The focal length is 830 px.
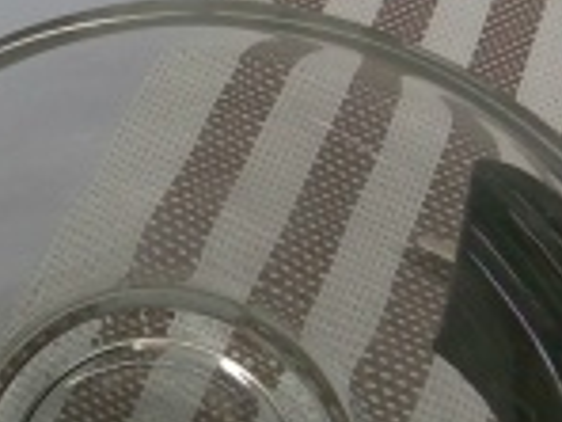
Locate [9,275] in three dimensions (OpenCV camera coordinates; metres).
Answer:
(-0.045, 0.011, 0.132)

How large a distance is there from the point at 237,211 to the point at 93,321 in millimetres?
34

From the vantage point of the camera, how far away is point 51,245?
0.457 ft

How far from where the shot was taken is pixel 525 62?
0.644 feet

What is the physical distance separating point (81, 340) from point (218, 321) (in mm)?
23

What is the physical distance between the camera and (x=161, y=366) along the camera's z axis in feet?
0.443

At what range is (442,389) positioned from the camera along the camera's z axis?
0.469 feet

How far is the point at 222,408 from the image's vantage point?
0.438ft

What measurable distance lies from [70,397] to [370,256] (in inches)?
2.24

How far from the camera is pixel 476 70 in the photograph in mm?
192

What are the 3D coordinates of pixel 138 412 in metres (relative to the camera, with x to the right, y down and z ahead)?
(-0.022, 0.031, 0.129)

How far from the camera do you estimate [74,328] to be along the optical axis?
5.30 inches

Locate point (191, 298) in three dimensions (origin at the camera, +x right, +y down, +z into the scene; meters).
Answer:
(-0.016, 0.015, 0.143)

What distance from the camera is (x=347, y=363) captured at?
0.465ft

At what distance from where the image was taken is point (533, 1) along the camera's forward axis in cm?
20.5
